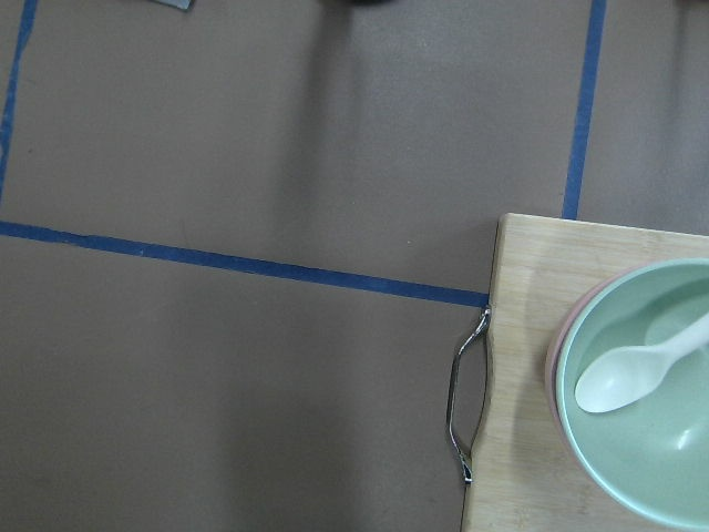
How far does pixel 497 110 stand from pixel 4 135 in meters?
0.352

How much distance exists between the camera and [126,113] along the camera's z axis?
364mm

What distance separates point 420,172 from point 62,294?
0.265 metres

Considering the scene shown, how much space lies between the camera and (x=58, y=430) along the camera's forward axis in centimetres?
35.7

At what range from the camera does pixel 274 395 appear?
0.352m

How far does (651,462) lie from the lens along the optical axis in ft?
0.966

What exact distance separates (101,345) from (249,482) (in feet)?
0.461

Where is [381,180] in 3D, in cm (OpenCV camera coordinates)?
(1.8, -5.8, 35.5)

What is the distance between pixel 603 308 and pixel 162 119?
1.026ft

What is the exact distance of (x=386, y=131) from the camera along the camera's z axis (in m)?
0.356

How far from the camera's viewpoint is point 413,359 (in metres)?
0.349

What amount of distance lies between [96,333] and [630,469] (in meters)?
0.350

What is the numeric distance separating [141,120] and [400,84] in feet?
0.607

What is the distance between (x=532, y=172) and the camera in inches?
13.81

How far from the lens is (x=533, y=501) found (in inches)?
12.93

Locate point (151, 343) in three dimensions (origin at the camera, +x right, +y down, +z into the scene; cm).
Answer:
(-14.3, 5.5, 35.7)

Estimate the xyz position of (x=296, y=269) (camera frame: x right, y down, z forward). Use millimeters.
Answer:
(-41, 4, 354)

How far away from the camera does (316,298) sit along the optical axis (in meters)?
0.353
